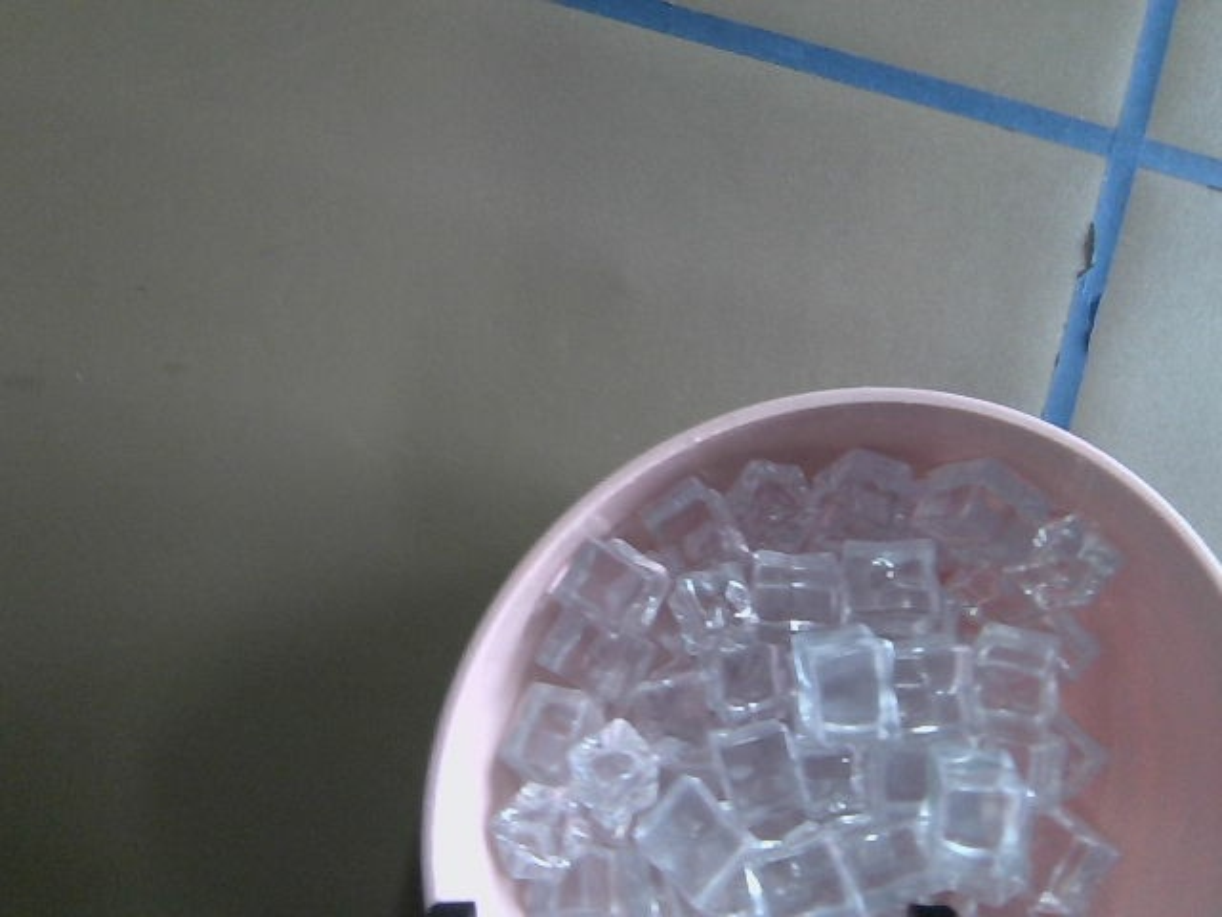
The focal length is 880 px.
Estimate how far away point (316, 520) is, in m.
0.292
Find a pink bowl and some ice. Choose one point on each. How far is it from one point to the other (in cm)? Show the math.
Pink bowl: at (1148, 702), depth: about 24.2 cm
Ice: at (554, 717), depth: about 24.7 cm
Offset across the image: about 16.3 cm
Depth offset = 24.7 - 24.2 = 0.5 cm
Straight-line distance = sqrt(offset across the image^2 + depth offset^2) = sqrt(16.3^2 + 0.5^2) = 16.3 cm
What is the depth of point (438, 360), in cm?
29.3
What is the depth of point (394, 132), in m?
0.292
